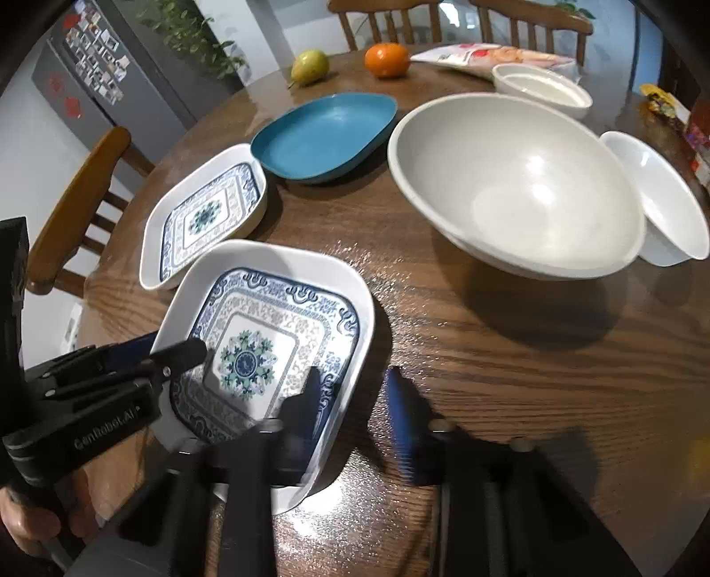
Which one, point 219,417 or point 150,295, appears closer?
point 219,417

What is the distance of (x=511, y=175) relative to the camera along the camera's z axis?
0.148 meters

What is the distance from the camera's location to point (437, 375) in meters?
0.129

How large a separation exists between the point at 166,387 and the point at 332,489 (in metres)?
0.142

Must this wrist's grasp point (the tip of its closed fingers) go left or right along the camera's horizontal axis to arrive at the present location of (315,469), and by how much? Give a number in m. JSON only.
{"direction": "left", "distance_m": 0.019}

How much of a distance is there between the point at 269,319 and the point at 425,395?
101 millimetres

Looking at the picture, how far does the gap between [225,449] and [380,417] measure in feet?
0.259

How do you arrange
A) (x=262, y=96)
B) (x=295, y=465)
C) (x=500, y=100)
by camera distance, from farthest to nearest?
(x=262, y=96), (x=500, y=100), (x=295, y=465)

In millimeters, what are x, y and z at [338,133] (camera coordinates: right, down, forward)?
(-14, -165, 229)

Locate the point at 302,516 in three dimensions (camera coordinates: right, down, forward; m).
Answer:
(-0.027, 0.115, 0.113)

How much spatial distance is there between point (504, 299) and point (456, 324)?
0.032 m

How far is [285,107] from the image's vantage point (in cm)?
30.5

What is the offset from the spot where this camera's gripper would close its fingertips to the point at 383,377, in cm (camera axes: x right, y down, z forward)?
(1.5, 0.1, 0.6)

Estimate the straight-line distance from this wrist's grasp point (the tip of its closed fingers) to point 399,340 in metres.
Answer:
0.032

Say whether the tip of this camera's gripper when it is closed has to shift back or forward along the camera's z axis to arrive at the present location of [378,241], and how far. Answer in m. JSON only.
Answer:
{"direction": "forward", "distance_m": 0.040}

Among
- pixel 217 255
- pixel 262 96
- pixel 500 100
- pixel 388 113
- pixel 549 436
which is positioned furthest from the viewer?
pixel 262 96

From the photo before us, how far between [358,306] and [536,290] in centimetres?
10.3

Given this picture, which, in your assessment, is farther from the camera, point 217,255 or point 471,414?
point 217,255

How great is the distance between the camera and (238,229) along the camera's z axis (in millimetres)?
180

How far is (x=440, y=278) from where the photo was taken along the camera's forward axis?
14.9cm

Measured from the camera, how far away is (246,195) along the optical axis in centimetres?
22.2

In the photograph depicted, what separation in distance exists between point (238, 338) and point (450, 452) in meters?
0.141

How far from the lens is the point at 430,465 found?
0.072m

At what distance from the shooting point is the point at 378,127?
0.212 metres

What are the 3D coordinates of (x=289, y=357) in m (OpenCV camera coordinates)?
(-0.036, 0.030, 0.149)

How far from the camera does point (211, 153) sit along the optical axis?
1.004 feet

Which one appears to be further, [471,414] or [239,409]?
[239,409]
